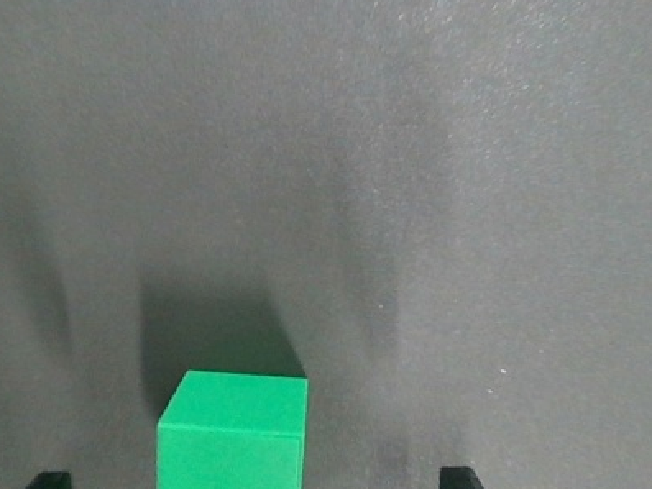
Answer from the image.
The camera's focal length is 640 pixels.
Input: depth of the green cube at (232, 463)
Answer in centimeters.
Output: 14.7 cm, roughly.
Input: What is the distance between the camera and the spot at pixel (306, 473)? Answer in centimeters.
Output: It's 18.3 cm away.
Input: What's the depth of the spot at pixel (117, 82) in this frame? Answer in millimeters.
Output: It's 163 mm away.
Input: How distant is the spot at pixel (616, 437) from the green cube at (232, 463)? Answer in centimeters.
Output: It's about 11.0 cm.
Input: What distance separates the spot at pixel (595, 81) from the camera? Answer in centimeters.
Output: Maybe 16.5 cm.
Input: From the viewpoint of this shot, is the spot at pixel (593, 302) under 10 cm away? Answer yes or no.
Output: No.
